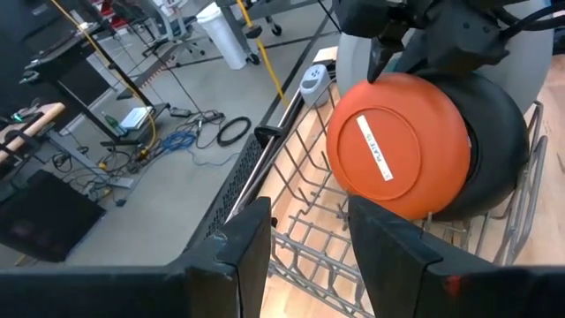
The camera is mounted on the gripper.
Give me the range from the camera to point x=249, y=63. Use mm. ~3060 millimetres
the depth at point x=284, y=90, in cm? ~240 centimetres
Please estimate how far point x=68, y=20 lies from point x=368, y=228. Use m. ~2.91 metres
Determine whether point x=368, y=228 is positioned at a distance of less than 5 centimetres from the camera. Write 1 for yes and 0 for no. 0
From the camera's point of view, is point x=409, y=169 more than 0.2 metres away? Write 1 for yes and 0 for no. 1
